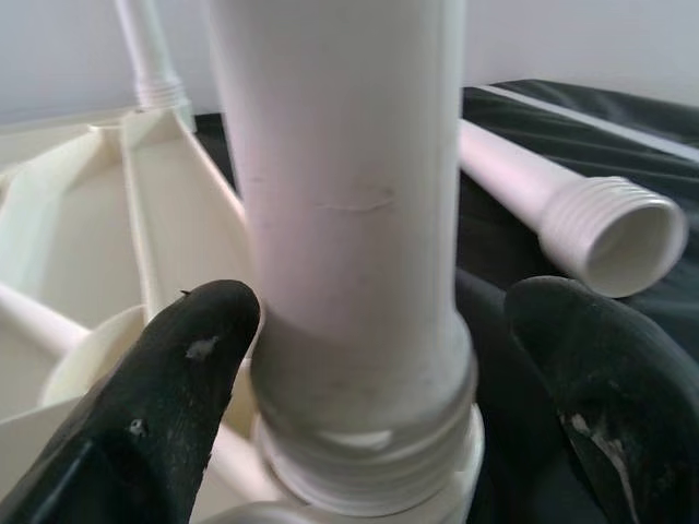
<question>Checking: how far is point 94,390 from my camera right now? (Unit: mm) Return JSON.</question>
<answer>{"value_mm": 63}</answer>
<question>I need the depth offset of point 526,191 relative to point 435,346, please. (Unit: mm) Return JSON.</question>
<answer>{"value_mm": 170}</answer>
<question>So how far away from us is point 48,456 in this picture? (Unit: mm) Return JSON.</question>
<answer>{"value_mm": 54}</answer>
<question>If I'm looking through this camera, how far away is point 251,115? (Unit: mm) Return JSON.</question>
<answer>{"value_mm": 61}</answer>
